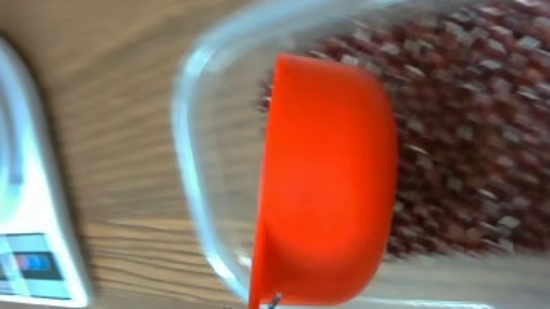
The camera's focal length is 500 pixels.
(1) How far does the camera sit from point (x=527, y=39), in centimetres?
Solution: 16.8 cm
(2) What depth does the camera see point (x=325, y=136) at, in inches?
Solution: 4.1 in
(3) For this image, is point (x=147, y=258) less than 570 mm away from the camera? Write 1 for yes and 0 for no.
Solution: 1
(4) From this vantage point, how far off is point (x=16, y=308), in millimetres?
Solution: 433 mm
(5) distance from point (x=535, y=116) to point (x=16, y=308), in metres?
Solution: 0.437 m
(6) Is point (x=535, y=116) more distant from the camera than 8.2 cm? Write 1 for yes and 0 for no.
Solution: 1
